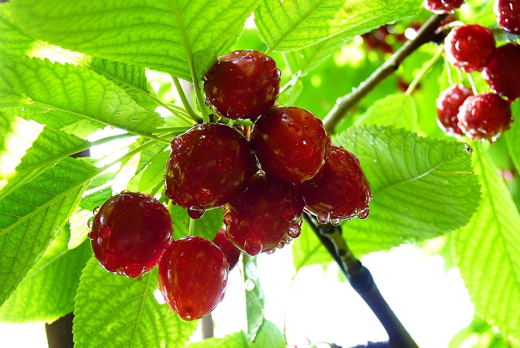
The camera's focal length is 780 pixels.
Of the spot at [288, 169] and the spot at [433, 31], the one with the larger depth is the spot at [433, 31].
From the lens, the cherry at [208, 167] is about 182 millimetres away.
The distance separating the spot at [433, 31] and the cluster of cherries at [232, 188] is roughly 163 millimetres.
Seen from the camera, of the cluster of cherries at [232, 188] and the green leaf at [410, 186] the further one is the green leaf.
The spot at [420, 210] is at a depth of 258 millimetres.
